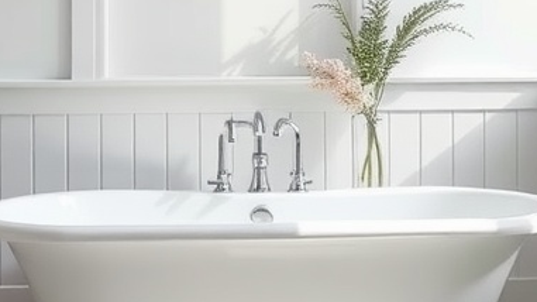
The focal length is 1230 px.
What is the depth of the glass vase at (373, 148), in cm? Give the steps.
Edge pixels: (372, 117), (372, 187)
Real size: about 22.6 cm
Apparent size = 187 - 117 = 70 px
Distance = focal length * real size / apparent size = 1230 * 22.6 / 70 = 397.1 cm
